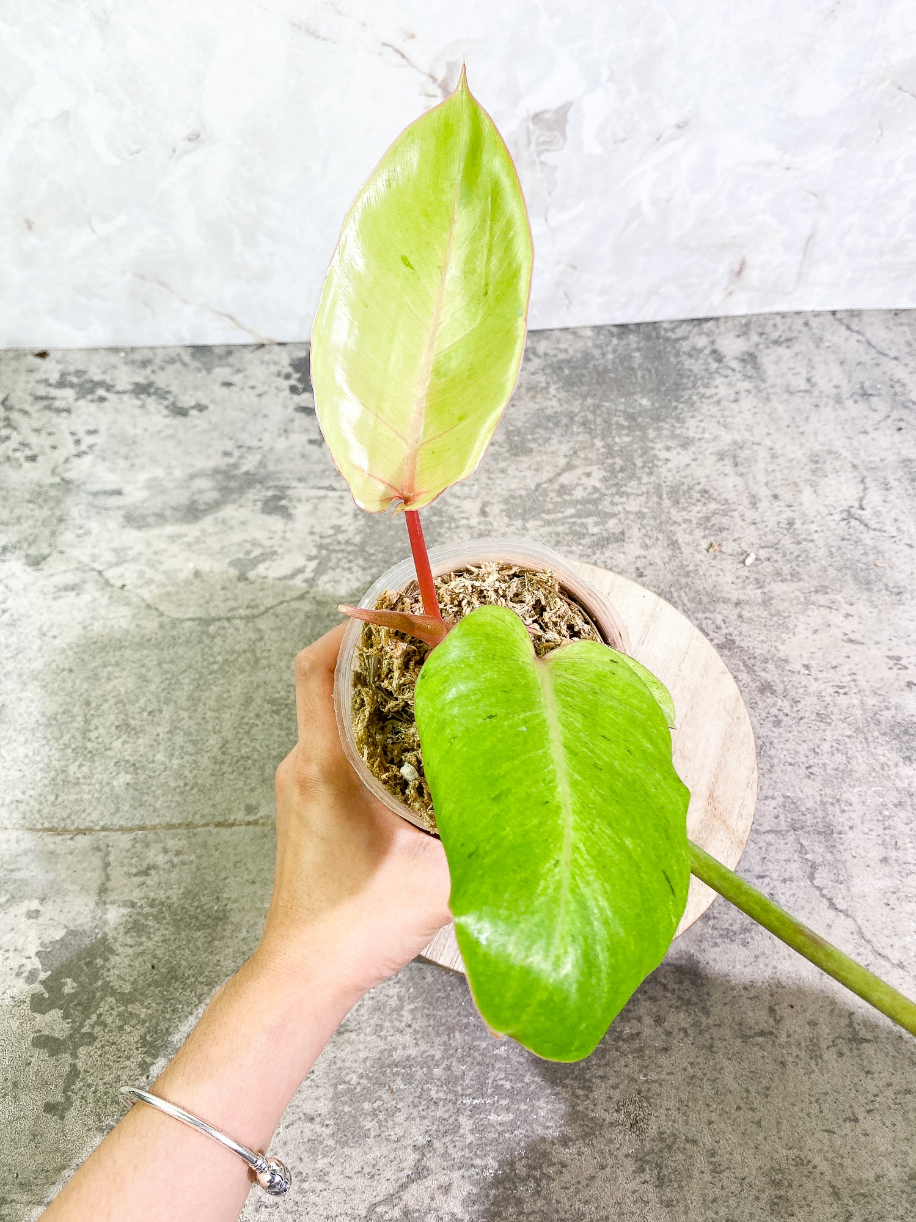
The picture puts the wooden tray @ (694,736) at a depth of 42 cm.
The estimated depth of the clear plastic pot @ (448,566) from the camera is 35 cm.
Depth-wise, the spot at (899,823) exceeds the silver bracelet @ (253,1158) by 19 cm.
